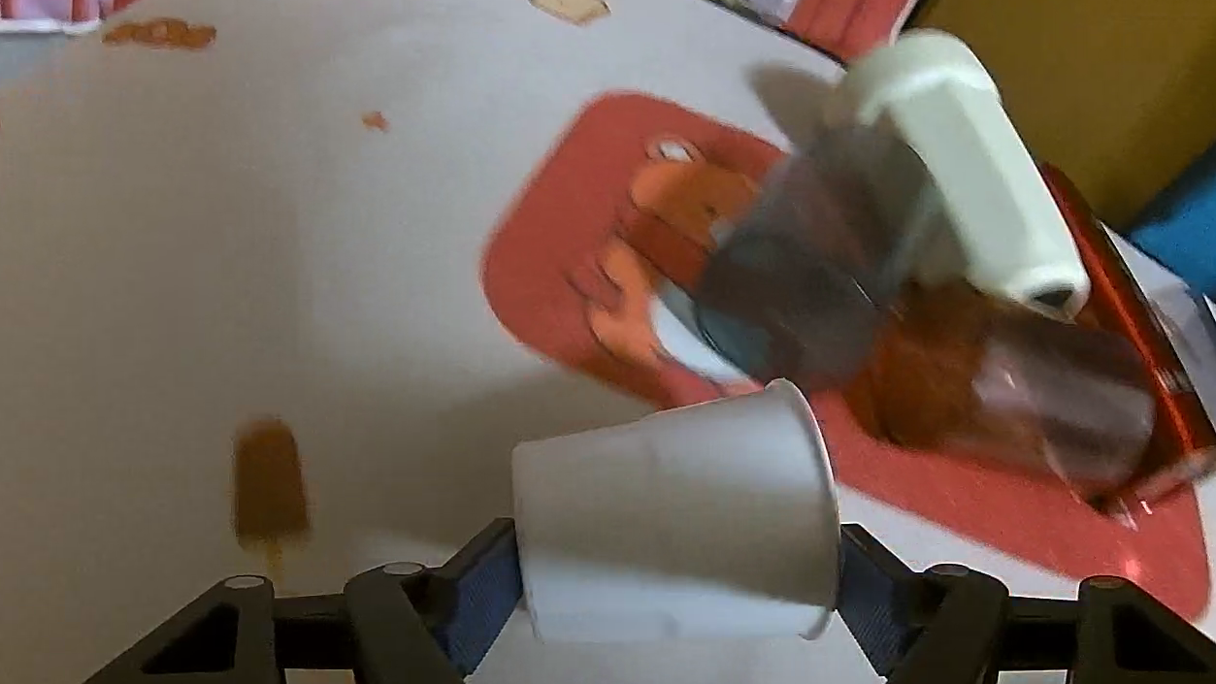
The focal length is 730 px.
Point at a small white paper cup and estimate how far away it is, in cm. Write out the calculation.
Pixel: (677, 511)
Edges: (513, 519), (838, 509)
Size in pixels = √((838 - 513)² + (519 - 509)²) = 325 px
Actual size ≈ 6.2 cm
Distance = focal length · actual size / size in pixels = 730 · 6.2 / 325 = 13.9 cm
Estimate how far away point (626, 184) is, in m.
0.293
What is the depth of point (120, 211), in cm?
19.4
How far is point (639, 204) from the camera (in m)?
0.288
